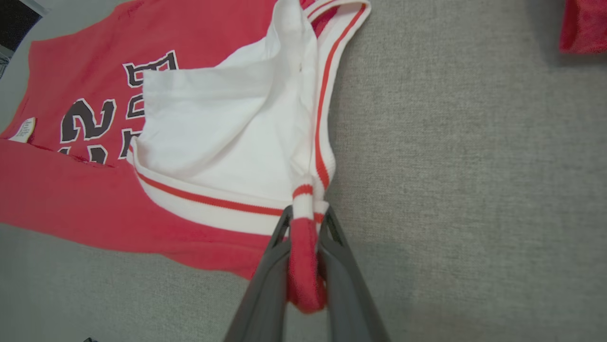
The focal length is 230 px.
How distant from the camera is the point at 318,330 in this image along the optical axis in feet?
0.375

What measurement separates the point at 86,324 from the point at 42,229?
89mm

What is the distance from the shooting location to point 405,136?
115mm

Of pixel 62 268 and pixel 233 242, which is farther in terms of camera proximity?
pixel 62 268

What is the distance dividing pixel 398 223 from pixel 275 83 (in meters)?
0.094

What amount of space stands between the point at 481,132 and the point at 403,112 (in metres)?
0.035

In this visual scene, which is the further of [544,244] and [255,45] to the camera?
[255,45]

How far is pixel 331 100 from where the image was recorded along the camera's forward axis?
131mm

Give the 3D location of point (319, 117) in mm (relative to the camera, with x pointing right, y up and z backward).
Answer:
(8, 25, -111)

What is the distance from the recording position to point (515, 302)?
3.46 inches

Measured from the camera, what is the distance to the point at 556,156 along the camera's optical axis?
0.093m

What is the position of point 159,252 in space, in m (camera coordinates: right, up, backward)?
(-0.091, -0.053, -0.146)

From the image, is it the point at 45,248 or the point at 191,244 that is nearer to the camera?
the point at 191,244

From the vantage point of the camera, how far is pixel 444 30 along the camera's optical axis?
12.2 cm

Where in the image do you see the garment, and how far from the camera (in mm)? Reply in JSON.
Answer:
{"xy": [213, 128], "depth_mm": 134}

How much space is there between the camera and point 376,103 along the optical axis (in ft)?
0.404

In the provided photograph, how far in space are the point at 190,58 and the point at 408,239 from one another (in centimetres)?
18.2

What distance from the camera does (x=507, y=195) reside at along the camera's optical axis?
0.316ft
